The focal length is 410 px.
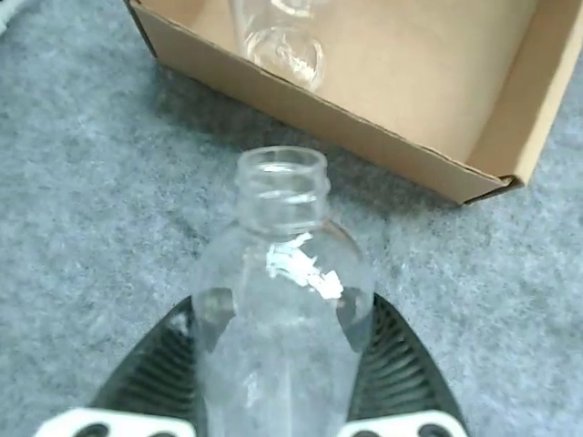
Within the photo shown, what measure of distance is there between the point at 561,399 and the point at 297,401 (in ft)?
0.425

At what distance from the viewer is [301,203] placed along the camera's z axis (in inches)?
3.81

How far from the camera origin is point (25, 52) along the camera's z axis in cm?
17.7

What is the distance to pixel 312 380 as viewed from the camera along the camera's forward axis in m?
0.097

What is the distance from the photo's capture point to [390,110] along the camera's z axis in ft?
0.597

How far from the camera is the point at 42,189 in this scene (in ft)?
0.549

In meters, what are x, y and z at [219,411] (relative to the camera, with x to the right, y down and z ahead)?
(-0.019, 0.045, 0.097)

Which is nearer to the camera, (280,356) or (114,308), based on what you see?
(280,356)

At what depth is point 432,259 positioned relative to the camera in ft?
0.563

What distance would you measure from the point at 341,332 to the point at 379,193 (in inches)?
3.51

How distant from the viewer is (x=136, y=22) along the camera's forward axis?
15.4cm

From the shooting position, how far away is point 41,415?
6.02 inches

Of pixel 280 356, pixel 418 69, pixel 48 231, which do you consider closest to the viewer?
pixel 280 356

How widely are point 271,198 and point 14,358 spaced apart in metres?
0.132

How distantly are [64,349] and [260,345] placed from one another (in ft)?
0.342

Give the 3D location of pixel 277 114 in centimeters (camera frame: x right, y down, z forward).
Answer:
(-1.0, -4.4, 17.3)

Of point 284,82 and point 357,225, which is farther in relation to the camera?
point 357,225

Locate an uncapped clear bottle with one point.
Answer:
[283, 264]
